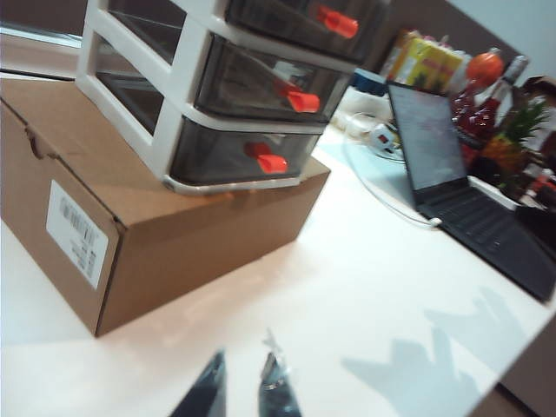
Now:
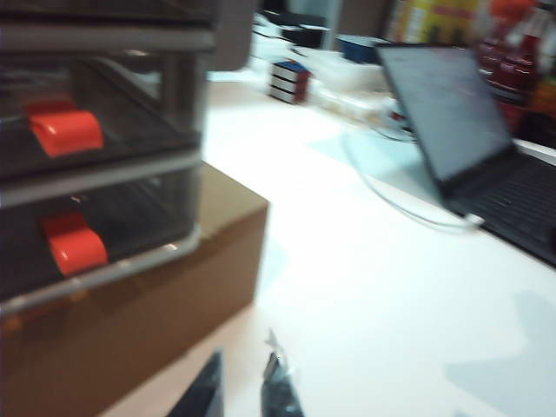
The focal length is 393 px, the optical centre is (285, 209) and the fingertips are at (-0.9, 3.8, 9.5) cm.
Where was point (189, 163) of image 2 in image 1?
[319, 132]
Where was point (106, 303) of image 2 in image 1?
[259, 201]
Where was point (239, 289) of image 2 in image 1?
[296, 224]
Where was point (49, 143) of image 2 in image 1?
[299, 106]
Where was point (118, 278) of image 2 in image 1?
[268, 188]
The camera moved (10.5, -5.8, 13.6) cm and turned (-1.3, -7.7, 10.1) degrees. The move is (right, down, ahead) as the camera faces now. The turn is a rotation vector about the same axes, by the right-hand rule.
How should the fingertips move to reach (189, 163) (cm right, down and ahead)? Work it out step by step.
Match in image 1: (319, 132)
Lens distortion: small
Without the rotation = (319, 132) rotated by (1.3, 7.7, -10.1) degrees = (358, 112)
Shift in x = 358 − 189 = 169 px
Pixels from centre = 358 − 285 = 73 px
Depth = (focal length × move right − pixels from centre × move ahead) / shift = (393 × 10.5 − 73 × 13.6) / 169 = (4126.5 − 992.8) / 169 = 3133.7 / 169 = 18.5 cm
Right of the camera = (x − centre x) × depth / focal length = (189 − 285) × 18.5 / 393 = -4.5 cm
Down from the camera = (y − centre y) × depth / focal length = (163 − 209) × 18.5 / 393 = -2.2 cm
Offset = (right, down, depth) − fingertips = (-4.5, -2.2, 18.5) − (-0.9, 3.8, 9.5) = (-3.6, -6.0, 9.0) cm
Would the fingertips close on that exact spot? no
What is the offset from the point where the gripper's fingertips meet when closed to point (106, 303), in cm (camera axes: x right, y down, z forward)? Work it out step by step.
Match in image 1: (259, 201)
Lens distortion: small
Without the rotation = (259, 201) rotated by (1.3, 7.7, -10.1) degrees = (310, 192)
Shift in x = 310 − 106 = 204 px
Pixels from centre = 310 − 285 = 25 px
Depth = (focal length × move right − pixels from centre × move ahead) / shift = (393 × 10.5 − 25 × 13.6) / 204 = (4126.5 − 340) / 204 = 3786.5 / 204 = 18.6 cm
Right of the camera = (x − centre x) × depth / focal length = (106 − 285) × 18.6 / 393 = -8.5 cm
Down from the camera = (y − centre y) × depth / focal length = (303 − 209) × 18.6 / 393 = 4.4 cm
Offset = (right, down, depth) − fingertips = (-8.5, 4.4, 18.6) − (-0.9, 3.8, 9.5) = (-7.6, 0.6, 9.1) cm
Would the fingertips close on that exact spot? no
